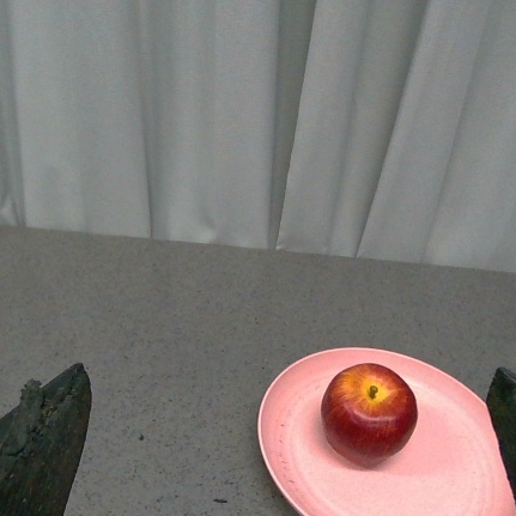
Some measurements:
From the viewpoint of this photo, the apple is 385 mm away.
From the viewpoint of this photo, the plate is 401 mm away.
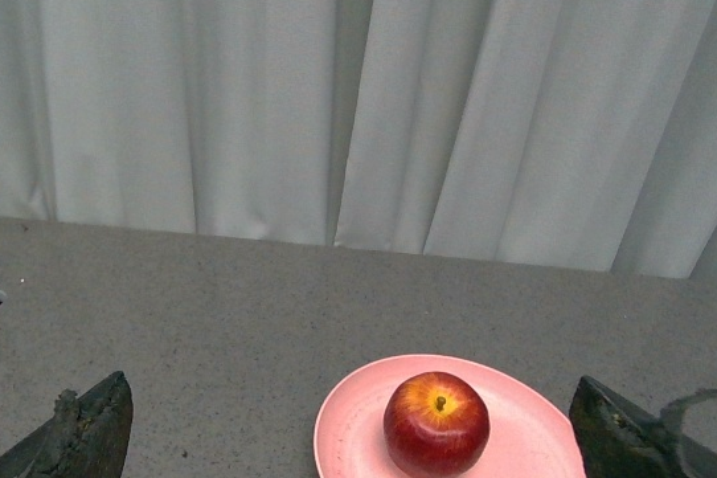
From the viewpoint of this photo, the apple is 385 mm away.
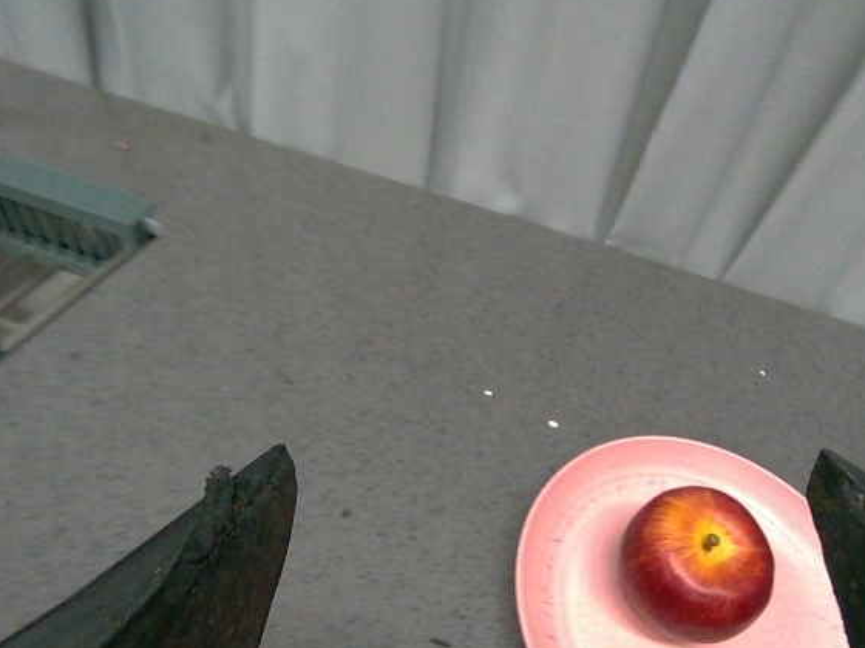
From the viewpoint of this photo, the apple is 311 mm away.
